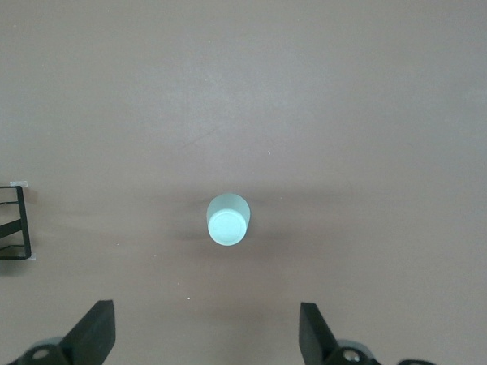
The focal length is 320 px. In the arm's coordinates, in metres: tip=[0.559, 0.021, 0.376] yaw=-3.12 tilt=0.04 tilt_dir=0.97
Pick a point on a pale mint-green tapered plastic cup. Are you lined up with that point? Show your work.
Pale mint-green tapered plastic cup: at (227, 210)
Spot straight below the gripper: (226, 206)
Gap right in the picture ≈ 0.003 m
Gap up in the picture ≈ -0.004 m
Picture right, in the arm's axes = (cos(yaw), sin(yaw)) = (cos(-3.12), sin(-3.12)) = (-1.000, -0.022)
Picture up, in the arm's axes = (-sin(yaw), cos(yaw)) = (0.022, -1.000)
Move = gap right * picture right + gap up * picture up = 0.003 * (-1.000, -0.022) + (-0.004) * (0.022, -1.000) = (-0.003, 0.004) m
Goal = tip + move = (0.559, 0.021) + (-0.003, 0.004) = (0.556, 0.025) m
Distance to move = sqrt((-0.003)^2 + 0.004^2) = 0.005 m
Lined up (within 0.02 m)? 0.005 < 0.02, so yes
